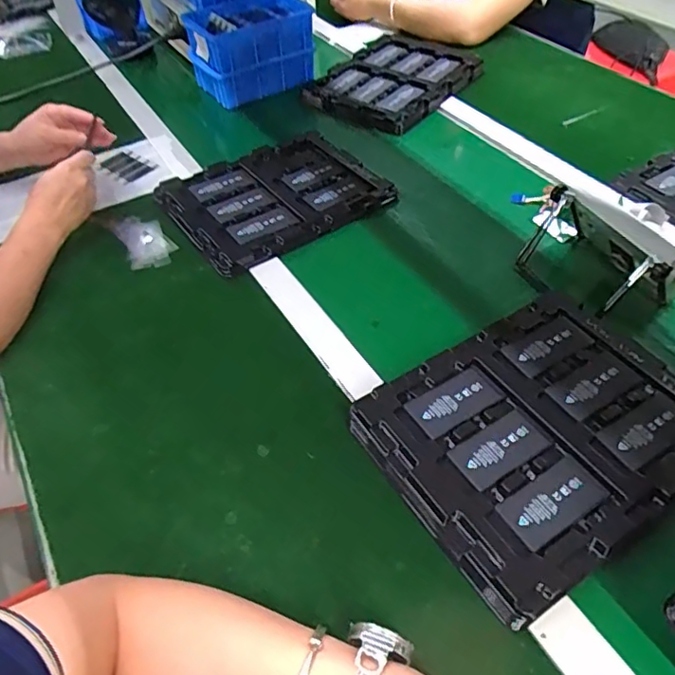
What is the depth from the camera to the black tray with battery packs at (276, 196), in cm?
77.6
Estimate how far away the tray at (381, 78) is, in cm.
98.7
